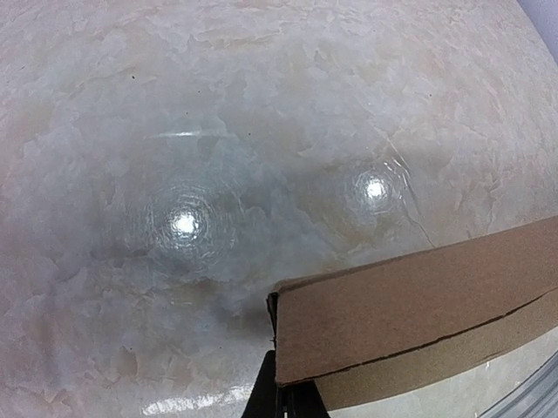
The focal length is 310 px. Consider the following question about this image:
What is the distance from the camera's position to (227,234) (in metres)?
0.199

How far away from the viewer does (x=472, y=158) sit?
0.256 metres

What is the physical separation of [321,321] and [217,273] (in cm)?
11.8

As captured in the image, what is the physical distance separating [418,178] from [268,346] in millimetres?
174

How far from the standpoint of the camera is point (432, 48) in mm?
282

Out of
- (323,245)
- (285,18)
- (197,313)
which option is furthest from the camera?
(285,18)

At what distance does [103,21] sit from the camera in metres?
0.217

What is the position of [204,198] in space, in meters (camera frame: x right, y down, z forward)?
(-0.050, -0.007, 0.201)

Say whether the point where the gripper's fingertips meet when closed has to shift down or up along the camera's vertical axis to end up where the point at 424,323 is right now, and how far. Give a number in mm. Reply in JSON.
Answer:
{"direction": "up", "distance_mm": 17}

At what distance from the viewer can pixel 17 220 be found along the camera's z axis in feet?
0.558

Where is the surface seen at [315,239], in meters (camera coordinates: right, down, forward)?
(0.024, 0.021, 0.209)

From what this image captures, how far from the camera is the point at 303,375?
7.1 cm

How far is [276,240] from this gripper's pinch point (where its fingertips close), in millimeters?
114

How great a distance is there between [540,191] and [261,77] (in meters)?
0.338

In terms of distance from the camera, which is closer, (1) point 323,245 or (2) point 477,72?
(1) point 323,245

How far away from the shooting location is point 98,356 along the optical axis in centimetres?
16.4

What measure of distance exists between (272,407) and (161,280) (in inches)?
5.63

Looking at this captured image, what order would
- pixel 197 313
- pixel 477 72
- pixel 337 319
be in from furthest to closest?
pixel 477 72, pixel 197 313, pixel 337 319

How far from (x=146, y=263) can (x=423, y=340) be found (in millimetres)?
167

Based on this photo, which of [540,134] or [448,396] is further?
[540,134]

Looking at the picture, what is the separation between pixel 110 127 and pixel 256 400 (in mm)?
209

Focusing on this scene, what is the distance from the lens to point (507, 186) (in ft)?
0.851

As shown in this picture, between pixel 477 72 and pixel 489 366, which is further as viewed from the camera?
pixel 477 72

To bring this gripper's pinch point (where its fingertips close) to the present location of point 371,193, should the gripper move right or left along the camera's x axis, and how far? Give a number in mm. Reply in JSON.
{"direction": "right", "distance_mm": 68}

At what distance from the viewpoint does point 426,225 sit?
229 millimetres

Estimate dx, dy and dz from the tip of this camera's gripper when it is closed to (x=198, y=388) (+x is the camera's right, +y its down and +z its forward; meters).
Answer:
(-0.054, 0.066, 0.078)

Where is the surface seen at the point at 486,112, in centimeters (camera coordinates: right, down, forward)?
(23.0, -10.8, 27.7)
